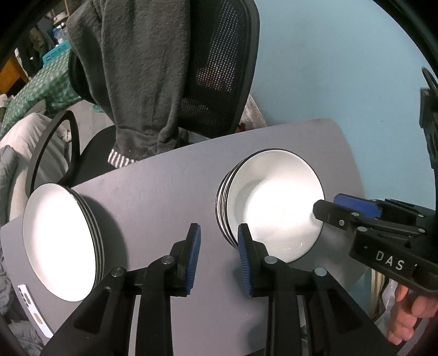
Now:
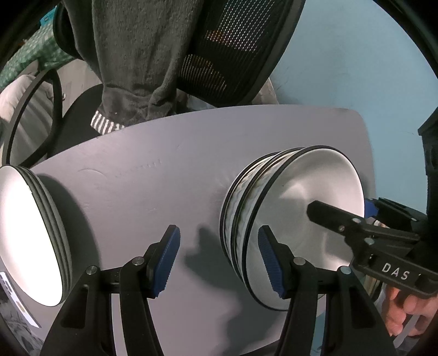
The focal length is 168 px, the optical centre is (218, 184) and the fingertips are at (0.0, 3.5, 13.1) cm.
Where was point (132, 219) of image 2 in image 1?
[155, 226]
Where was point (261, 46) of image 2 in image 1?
[234, 86]
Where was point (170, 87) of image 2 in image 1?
[174, 127]
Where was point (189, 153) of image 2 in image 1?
[193, 174]
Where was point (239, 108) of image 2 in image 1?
[229, 136]
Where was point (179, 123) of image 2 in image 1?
[184, 153]
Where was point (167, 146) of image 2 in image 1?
[178, 170]
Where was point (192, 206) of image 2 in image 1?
[201, 213]
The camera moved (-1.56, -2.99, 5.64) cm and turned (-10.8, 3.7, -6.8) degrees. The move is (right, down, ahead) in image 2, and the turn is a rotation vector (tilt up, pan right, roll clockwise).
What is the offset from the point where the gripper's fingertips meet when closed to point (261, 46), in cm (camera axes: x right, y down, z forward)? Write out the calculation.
In image 1: (234, 86)
Lens distortion: too large to triangulate
Depth by eye ≈ 12.8 cm
Right of the camera ≈ 4.5 cm
Down from the camera ≈ -14.5 cm
From the fingertips = (right, down, depth) - fingertips = (4.5, -14.5, 12.8) - (0.0, 3.5, 13.1) = (4.5, -18.0, -0.3) cm
Between the fingers? no
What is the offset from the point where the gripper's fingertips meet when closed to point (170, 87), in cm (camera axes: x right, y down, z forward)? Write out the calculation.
In image 1: (174, 127)
Lens distortion: too large to triangulate
Depth by eye ≈ 26.0 cm
Right of the camera ≈ -8.6 cm
Down from the camera ≈ -17.6 cm
From the fingertips = (right, down, depth) - fingertips = (-8.6, -17.6, 26.0) - (0.0, 3.5, 13.1) = (-8.6, -21.1, 12.9) cm
Between the fingers? no
